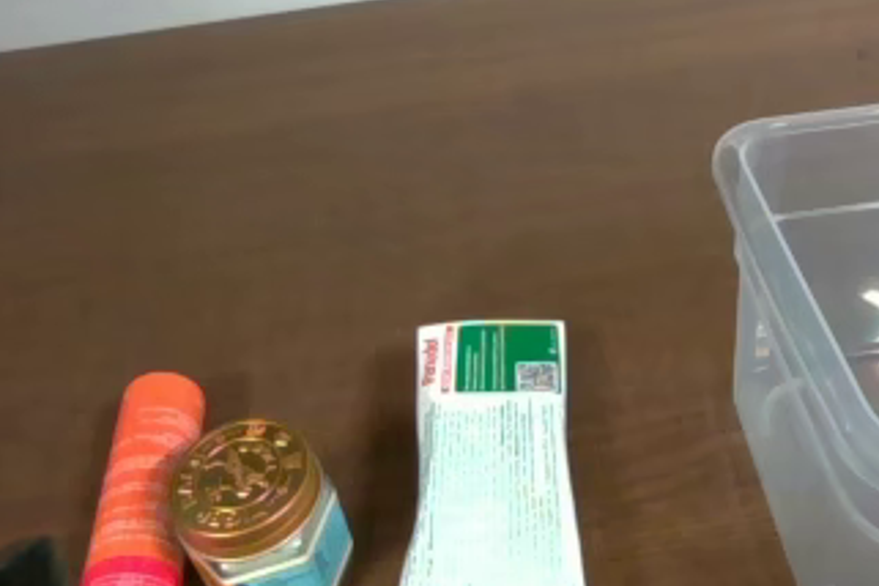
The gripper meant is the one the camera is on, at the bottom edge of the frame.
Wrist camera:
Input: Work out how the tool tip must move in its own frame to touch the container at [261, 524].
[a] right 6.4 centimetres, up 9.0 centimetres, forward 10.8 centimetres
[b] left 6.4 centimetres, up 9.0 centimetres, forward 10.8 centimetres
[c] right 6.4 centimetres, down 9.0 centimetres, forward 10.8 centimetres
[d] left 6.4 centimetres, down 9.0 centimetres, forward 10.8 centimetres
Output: d
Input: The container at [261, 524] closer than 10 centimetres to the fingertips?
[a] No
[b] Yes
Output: a
